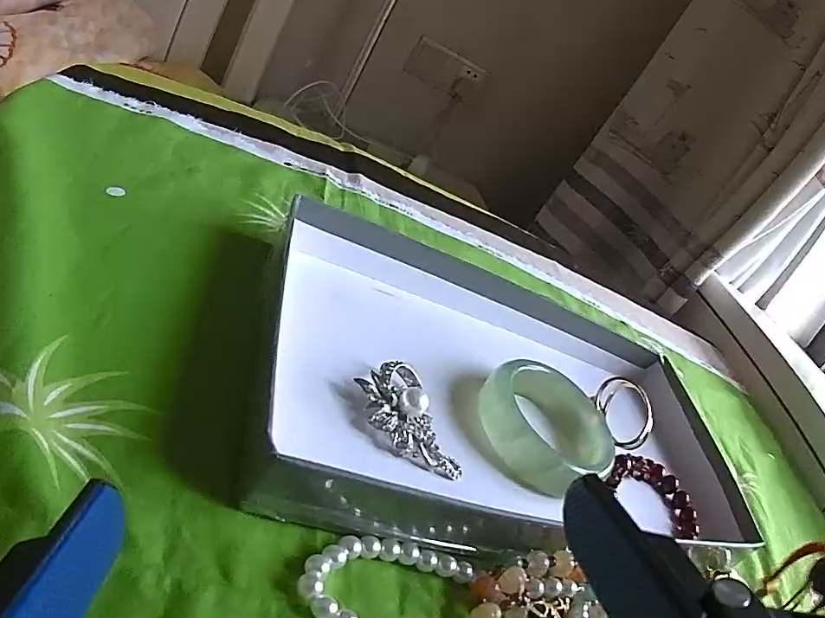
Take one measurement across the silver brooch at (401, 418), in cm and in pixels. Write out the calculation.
Real span ≈ 4.5 cm
Edge pixels: (379, 368), (424, 467)
Span in pixels = √((424 − 379)² + (467 − 368)²) = 109 px
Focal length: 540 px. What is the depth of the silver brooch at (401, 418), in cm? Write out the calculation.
Depth = focal length × real span / span in pixels = 540 × 4.5 / 109 = 22.3 cm
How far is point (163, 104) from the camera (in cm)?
37.3
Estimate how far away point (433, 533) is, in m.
0.17
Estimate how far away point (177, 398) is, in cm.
18.0
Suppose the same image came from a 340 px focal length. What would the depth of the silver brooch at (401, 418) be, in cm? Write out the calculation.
Depth = focal length × real span / span in pixels = 340 × 4.5 / 109 = 14.0 cm
